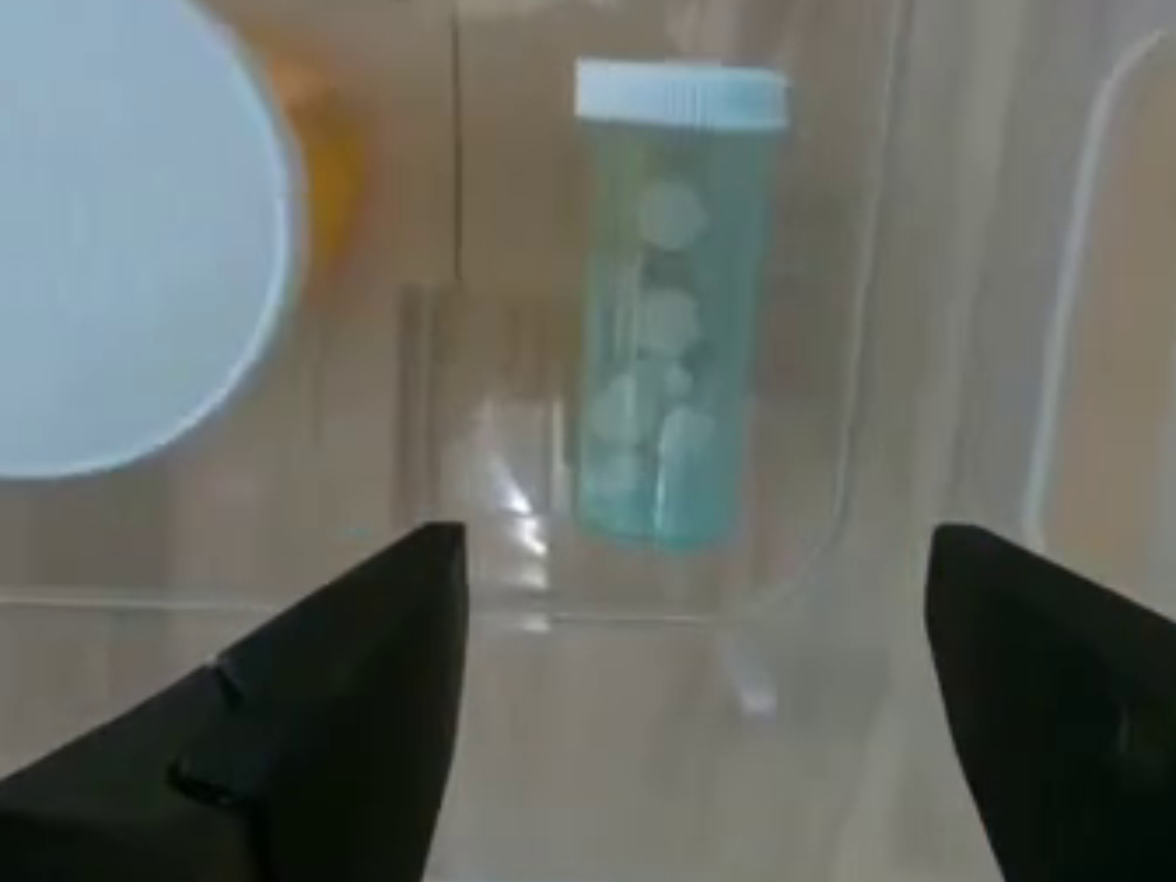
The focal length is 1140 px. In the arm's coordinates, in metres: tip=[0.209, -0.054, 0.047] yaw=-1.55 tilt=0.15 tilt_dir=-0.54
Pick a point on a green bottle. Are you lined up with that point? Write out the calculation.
Green bottle: pixel (659, 299)
Going straight down, the gripper lands at: (646, 405)
Offset right in the picture ≈ 0.002 m
Offset up in the picture ≈ 0.017 m
Picture right, in the arm's axes = (cos(yaw), sin(yaw)) = (cos(-1.55), sin(-1.55)) = (0.021, -1.000)
Picture up, in the arm's axes = (-sin(yaw), cos(yaw)) = (1.000, 0.021)
Move = offset right × picture right + offset up × picture up = 0.002 × (0.021, -1.000) + 0.017 × (1.000, 0.021) = (0.017, -0.002) m
New position = tip + move = (0.209, -0.054) + (0.017, -0.002) = (0.226, -0.056) m
Length of the move = √(0.017² + (-0.002)²) = 0.017 m
Lined up (within 0.02 m)? 0.017 < 0.02, so yes
